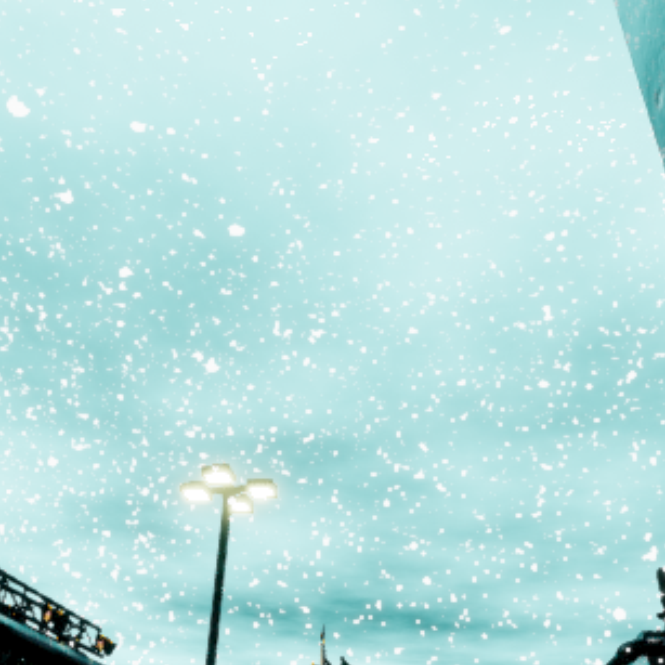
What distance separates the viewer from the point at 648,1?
2.45m

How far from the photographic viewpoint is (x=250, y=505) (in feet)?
58.6

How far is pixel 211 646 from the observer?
48.3 ft

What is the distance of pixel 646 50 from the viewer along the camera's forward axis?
248cm

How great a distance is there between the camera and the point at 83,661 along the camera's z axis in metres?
0.93

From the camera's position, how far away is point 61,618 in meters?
22.6

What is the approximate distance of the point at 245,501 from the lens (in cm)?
1765
